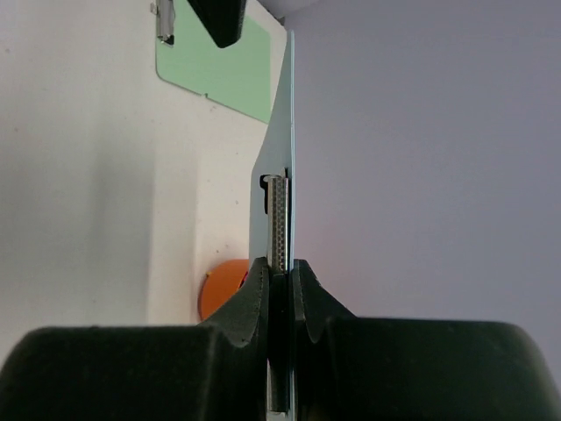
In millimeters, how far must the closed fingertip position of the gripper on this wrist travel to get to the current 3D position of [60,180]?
384

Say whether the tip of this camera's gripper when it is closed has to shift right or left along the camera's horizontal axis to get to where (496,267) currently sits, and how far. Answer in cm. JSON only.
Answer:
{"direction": "right", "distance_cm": 35.8}

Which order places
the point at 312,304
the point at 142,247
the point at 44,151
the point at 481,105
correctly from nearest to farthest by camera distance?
the point at 312,304
the point at 44,151
the point at 142,247
the point at 481,105

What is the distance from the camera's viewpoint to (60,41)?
1.383ft

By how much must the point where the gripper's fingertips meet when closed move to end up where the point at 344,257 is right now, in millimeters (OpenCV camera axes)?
(128, 70, 573)

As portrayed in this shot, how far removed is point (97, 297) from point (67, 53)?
1.026 ft

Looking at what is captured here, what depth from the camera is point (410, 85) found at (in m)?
0.689

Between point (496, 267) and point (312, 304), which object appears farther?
point (496, 267)

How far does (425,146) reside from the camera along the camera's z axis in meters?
0.660

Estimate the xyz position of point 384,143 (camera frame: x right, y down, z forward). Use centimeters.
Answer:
(20.4, -14.2, 70.5)

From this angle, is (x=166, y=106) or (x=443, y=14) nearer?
(x=166, y=106)

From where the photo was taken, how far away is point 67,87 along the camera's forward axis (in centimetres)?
42.6

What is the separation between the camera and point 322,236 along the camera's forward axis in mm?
756

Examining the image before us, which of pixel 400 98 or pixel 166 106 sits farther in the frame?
pixel 400 98

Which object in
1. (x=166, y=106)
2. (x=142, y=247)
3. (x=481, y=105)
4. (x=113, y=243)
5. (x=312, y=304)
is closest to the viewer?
(x=312, y=304)

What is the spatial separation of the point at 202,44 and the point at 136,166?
0.275 meters

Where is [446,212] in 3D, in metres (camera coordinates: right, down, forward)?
(0.295, 0.000, 0.626)

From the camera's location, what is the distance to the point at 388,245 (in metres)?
0.676

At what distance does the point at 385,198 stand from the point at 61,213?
0.548 m

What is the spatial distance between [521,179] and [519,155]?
41 millimetres

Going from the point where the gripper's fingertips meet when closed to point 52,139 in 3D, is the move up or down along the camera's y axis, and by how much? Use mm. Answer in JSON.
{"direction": "up", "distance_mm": 111}

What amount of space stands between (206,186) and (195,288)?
18.0cm

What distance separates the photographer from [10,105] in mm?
376

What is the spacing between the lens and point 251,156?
730mm

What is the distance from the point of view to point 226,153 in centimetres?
66.6

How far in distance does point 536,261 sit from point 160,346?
664 millimetres

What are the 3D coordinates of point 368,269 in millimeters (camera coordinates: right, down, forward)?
(168, 114, 692)
